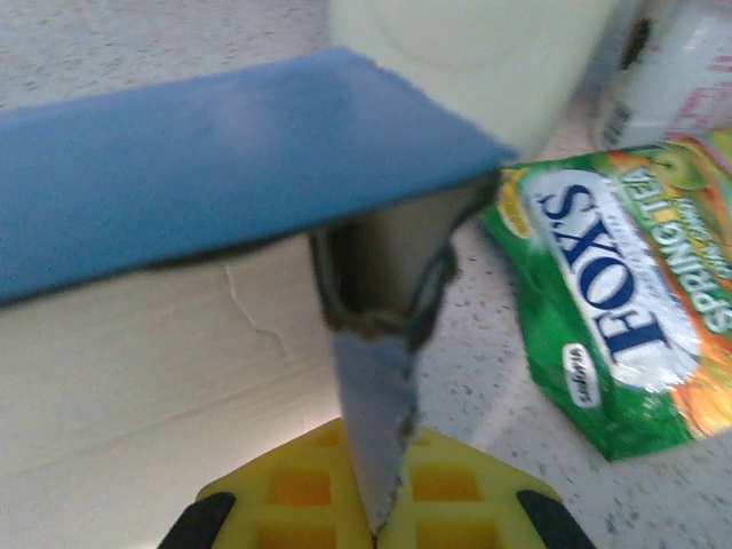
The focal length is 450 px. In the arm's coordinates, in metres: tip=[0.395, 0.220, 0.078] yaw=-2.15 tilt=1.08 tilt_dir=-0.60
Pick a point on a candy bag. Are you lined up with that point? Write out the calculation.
Candy bag: at (623, 309)
Spot straight below the gripper: (367, 500)
Gap right in the image ≈ 0.093 m
Gap up in the image ≈ 0.060 m
Image right, in the arm's axes = (cos(yaw), sin(yaw)) = (cos(-2.15), sin(-2.15)) = (-0.547, -0.837)
Image up, in the arm's axes = (-sin(yaw), cos(yaw)) = (0.837, -0.547)
Move = gap right · image right + gap up · image up = 0.093 · (-0.547, -0.837) + 0.060 · (0.837, -0.547) = (-0.001, -0.111) m
New position = tip + move = (0.395, 0.220) + (-0.001, -0.111) = (0.394, 0.109) m
Distance to move = √((-0.001)² + (-0.111)²) = 0.111 m
Lined up (within 0.02 m)? 0.111 ≥ 0.02, so no
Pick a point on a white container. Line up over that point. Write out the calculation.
White container: at (669, 69)
Spot straight below the gripper: (367, 500)
Gap right in the image ≈ 0.125 m
Gap up in the image ≈ 0.152 m
Image right, in the arm's axes = (cos(yaw), sin(yaw)) = (cos(-2.15), sin(-2.15)) = (-0.547, -0.837)
Image up, in the arm's axes = (-sin(yaw), cos(yaw)) = (0.837, -0.547)
Move = gap right · image right + gap up · image up = 0.125 · (-0.547, -0.837) + 0.152 · (0.837, -0.547) = (0.059, -0.188) m
New position = tip + move = (0.395, 0.220) + (0.059, -0.188) = (0.454, 0.032) m
Distance to move = √(0.059² + (-0.188)²) = 0.197 m
Lined up already (within 0.02 m)? 0.197 ≥ 0.02, so no
